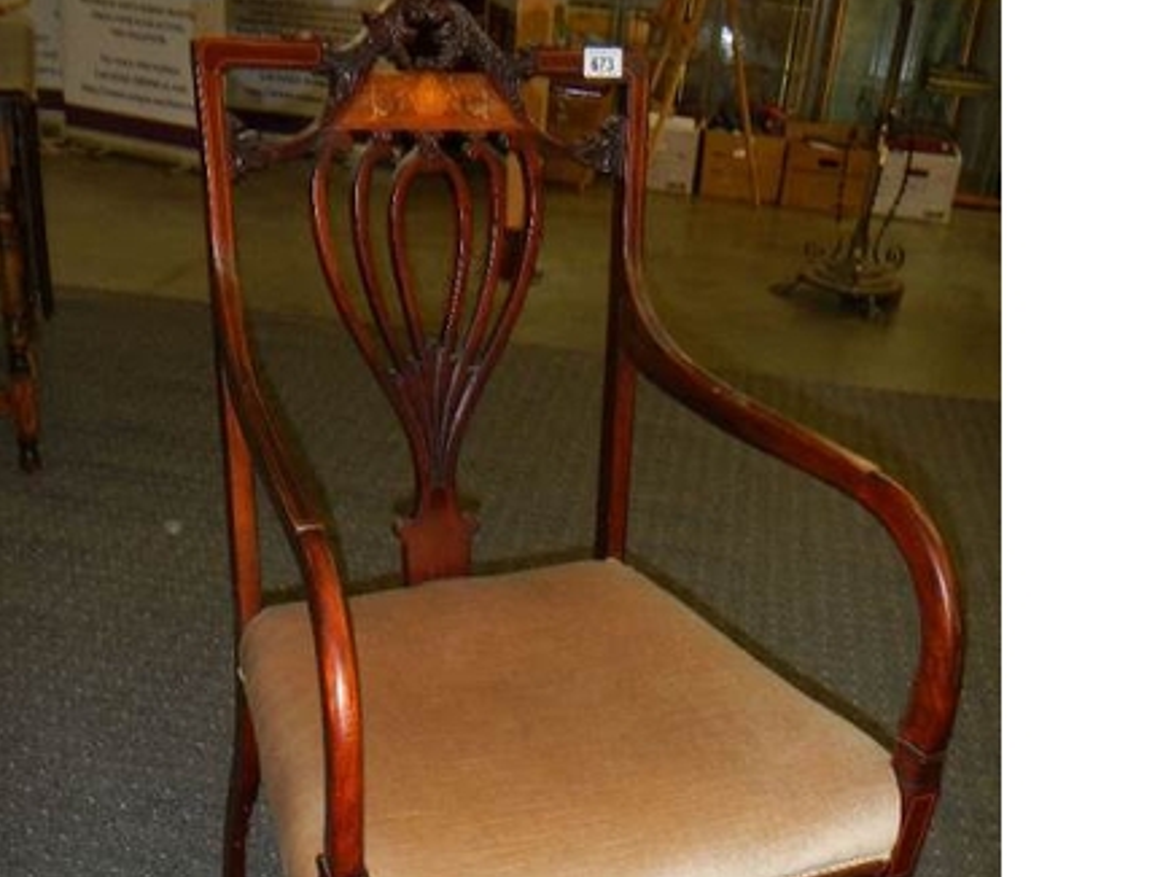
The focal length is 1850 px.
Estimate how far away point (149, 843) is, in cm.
211.4
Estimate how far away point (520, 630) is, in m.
1.713
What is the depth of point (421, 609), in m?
1.742
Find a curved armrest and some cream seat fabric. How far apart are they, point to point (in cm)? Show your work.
Curved armrest: pixel (316, 601), depth ~ 135.3 cm
Cream seat fabric: pixel (558, 765), depth ~ 154.3 cm
Gap in the image plane ~ 22.5 cm
Depth gap = 154.3 - 135.3 = 19.0 cm
Distance = sqrt(gap in the image plane**2 + depth gap**2) = sqrt(22.5**2 + 19.0**2) = 29.4 cm
